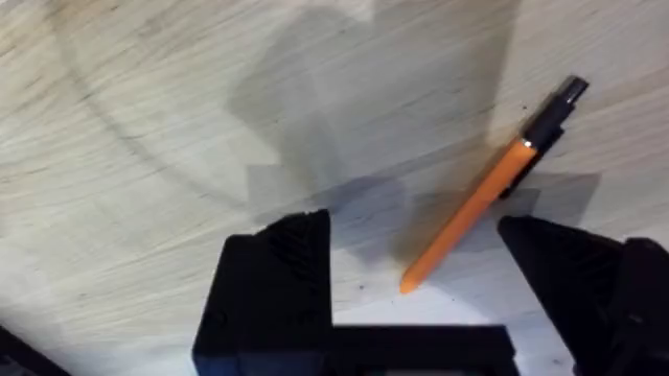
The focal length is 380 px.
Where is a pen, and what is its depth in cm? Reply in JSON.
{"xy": [541, 132], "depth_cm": 17.2}
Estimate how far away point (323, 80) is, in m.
0.171
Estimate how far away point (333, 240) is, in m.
0.221
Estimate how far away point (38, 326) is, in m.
0.278
